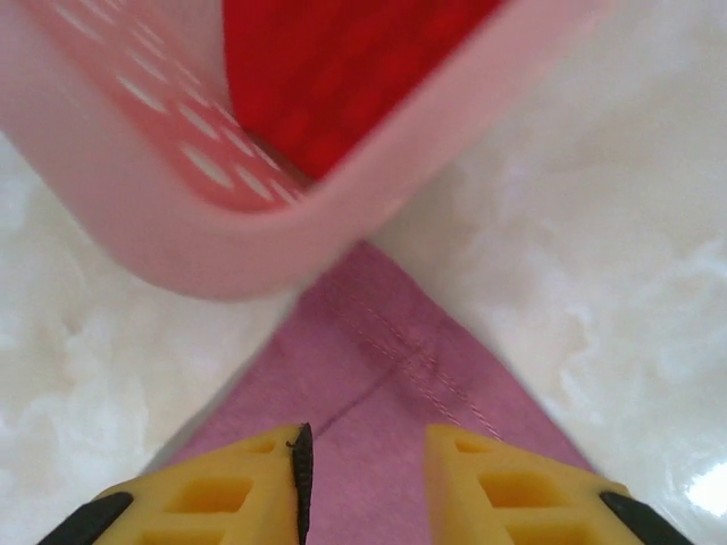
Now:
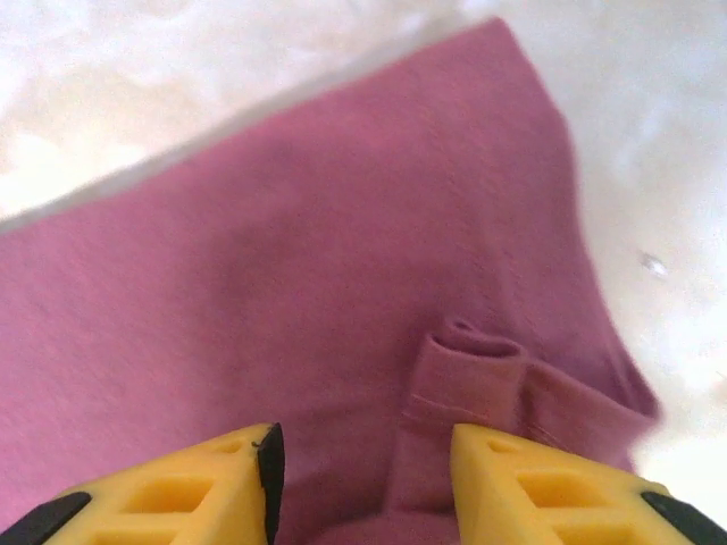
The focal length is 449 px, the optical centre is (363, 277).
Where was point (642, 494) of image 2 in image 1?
on the gripper
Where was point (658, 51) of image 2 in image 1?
out of view
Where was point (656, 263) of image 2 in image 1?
out of view
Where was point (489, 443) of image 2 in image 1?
on the gripper
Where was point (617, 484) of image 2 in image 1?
on the gripper
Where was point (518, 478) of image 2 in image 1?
on the gripper
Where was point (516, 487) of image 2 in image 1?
on the gripper
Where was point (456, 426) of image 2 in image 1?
on the gripper
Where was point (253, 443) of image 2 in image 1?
on the gripper
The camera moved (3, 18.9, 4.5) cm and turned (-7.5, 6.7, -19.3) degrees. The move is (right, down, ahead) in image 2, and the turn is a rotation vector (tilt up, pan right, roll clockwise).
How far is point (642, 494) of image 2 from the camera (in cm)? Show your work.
Match in image 1: it moves with the camera, so can't triangulate
Estimated depth ≈ 6.3 cm
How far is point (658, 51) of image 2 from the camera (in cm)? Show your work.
Match in image 1: out of view, so can't triangulate
Estimated depth ≈ 9.4 cm
